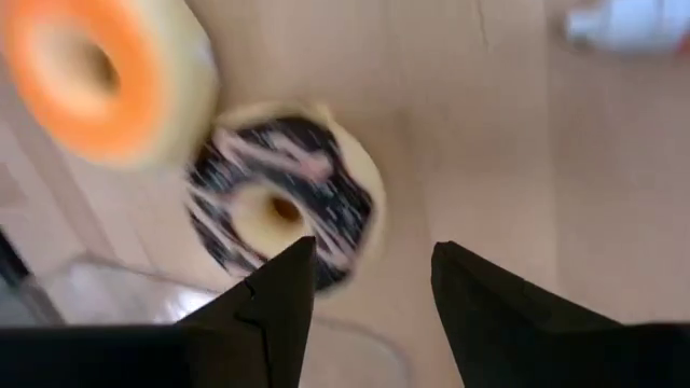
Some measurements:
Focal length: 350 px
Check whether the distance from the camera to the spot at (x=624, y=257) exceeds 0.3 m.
No.
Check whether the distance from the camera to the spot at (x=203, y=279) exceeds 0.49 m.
No.
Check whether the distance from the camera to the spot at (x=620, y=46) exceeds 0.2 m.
No.
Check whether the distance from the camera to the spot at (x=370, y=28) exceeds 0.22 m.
No.
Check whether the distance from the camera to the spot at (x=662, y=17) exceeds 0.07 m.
Yes.
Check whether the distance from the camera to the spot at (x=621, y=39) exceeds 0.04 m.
Yes.
